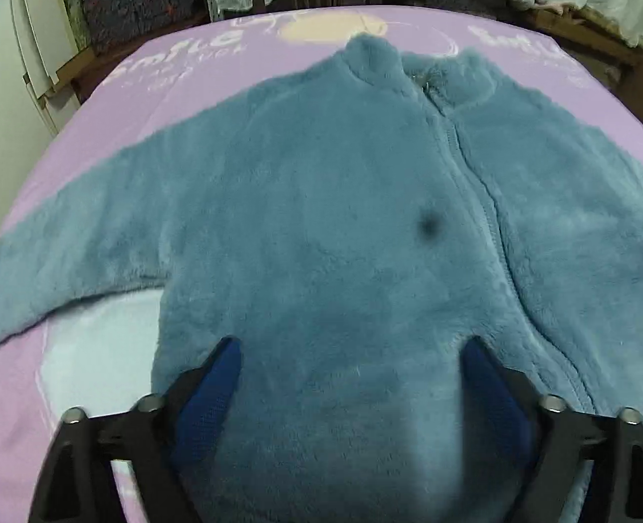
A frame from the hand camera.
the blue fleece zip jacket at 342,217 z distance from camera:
5.6 in.
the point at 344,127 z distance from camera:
6.9 in.
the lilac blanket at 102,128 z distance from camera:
9.7 in.
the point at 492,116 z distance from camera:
7.3 in.
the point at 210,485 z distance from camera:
3.4 in.
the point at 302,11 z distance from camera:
15.8 in.
